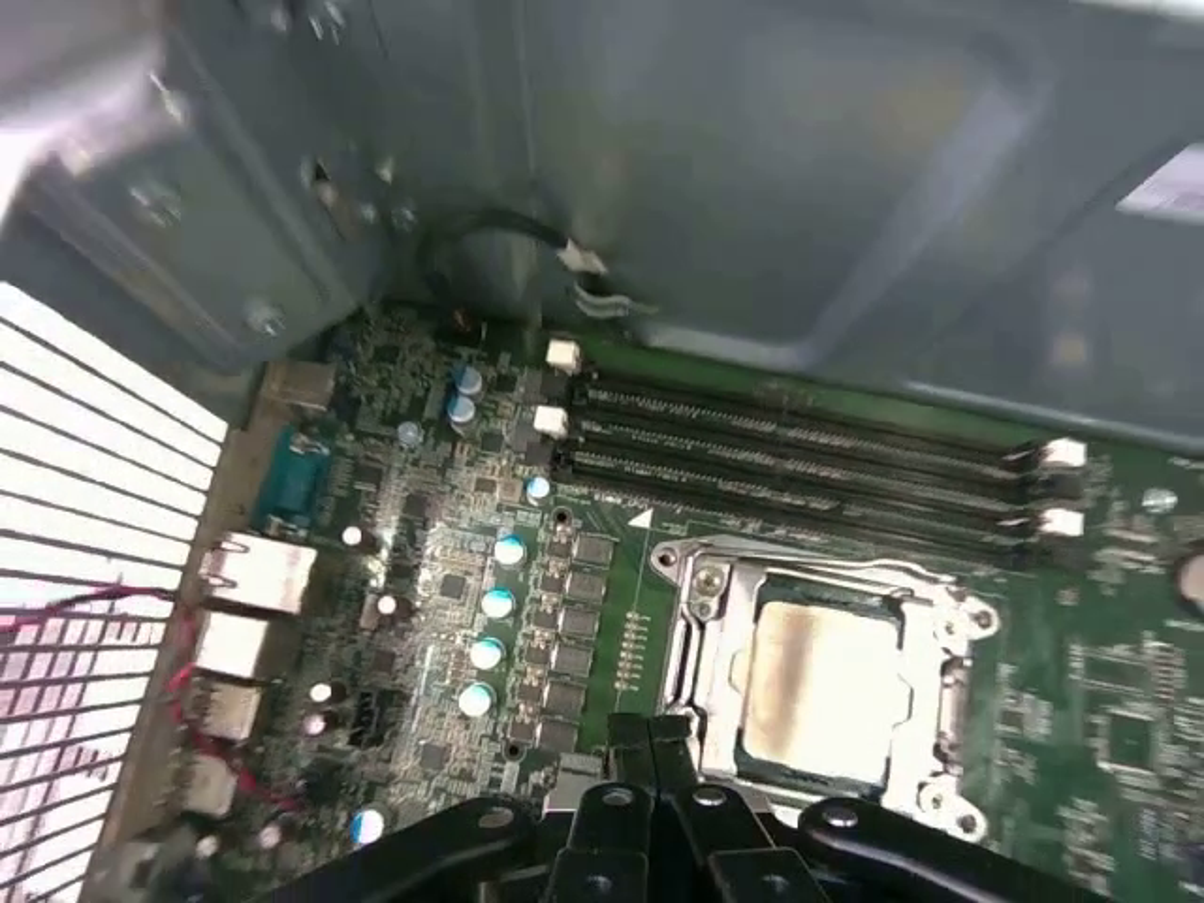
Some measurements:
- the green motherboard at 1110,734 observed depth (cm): 21.0
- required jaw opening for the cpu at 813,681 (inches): 1.7
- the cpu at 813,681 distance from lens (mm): 203
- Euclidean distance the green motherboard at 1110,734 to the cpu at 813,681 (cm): 8.9
